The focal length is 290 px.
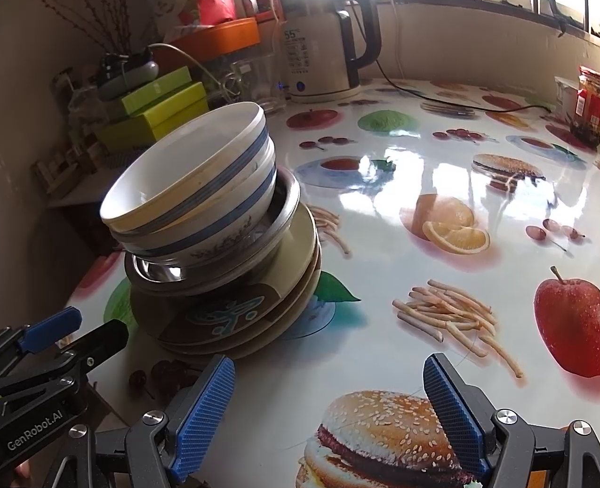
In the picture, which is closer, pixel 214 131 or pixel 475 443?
pixel 475 443

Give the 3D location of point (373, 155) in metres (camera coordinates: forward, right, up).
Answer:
(0.311, 0.081, 0.103)

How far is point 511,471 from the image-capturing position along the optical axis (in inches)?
1.48

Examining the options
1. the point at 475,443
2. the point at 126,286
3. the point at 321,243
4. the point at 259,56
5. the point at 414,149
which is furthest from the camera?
the point at 259,56

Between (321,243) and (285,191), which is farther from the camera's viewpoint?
(321,243)

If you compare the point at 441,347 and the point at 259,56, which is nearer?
the point at 441,347

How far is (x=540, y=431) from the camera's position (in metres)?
0.050

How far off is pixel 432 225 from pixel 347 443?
0.564 ft

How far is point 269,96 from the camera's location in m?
0.470

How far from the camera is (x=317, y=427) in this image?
0.129 meters

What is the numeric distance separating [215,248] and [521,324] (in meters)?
0.187

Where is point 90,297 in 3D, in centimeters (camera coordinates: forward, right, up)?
(25.8, -23.7, -5.1)

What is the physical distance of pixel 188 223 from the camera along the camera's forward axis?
124mm

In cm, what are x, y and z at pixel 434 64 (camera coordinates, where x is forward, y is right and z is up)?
(52.9, 29.6, 43.3)

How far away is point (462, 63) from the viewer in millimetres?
496

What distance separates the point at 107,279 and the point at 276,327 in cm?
23.4

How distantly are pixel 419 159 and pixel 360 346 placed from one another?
223 mm

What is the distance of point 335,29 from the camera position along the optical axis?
1.353ft

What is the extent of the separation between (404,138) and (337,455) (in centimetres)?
34.2

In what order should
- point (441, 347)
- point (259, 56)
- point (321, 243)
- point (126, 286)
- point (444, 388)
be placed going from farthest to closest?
1. point (259, 56)
2. point (126, 286)
3. point (321, 243)
4. point (441, 347)
5. point (444, 388)

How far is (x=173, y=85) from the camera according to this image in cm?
46.5

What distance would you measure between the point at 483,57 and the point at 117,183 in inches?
28.40

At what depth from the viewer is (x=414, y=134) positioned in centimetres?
33.8
